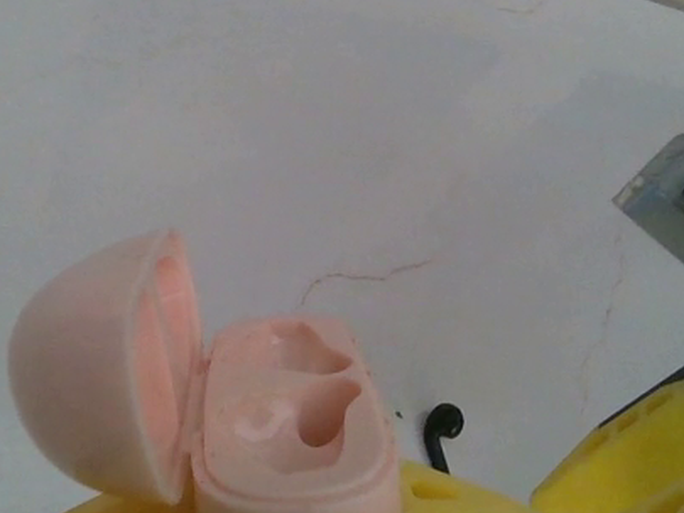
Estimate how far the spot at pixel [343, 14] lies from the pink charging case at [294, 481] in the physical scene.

387 mm

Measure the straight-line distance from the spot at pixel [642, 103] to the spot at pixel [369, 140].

274 mm

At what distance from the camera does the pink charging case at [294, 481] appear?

59 mm

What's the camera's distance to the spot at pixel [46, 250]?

255 mm

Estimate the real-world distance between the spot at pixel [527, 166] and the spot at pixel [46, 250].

292 mm

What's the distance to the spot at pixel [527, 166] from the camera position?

423 mm

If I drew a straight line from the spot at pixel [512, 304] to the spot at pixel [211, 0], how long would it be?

233 mm

